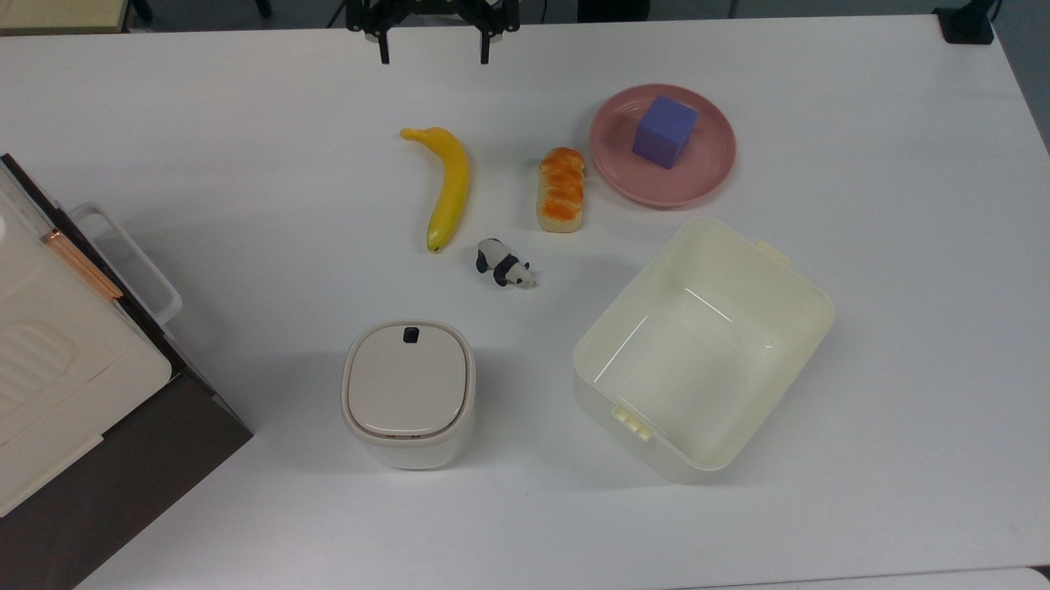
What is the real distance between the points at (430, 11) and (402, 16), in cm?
2.5
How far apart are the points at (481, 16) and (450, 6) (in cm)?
3.4
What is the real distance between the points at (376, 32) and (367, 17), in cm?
1.4
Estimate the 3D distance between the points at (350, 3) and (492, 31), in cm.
12.4
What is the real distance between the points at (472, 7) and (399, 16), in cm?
6.3
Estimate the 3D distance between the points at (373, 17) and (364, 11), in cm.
0.9
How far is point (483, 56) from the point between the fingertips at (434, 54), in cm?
4.8
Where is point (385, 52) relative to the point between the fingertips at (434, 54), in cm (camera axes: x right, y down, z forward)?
-4.2, 0.6, -2.4
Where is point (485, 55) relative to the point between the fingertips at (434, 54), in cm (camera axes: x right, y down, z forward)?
4.9, 0.4, -0.8
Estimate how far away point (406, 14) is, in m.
0.620
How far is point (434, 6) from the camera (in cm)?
62.3
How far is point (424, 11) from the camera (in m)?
0.627
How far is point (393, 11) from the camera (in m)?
0.616
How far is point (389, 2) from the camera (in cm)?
62.8
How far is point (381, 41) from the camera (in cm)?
65.5
